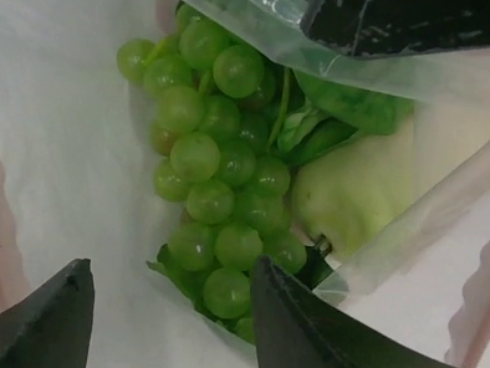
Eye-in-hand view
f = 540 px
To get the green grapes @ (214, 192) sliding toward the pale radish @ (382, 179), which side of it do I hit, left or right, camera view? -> left
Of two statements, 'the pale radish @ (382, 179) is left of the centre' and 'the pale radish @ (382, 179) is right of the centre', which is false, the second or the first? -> the first
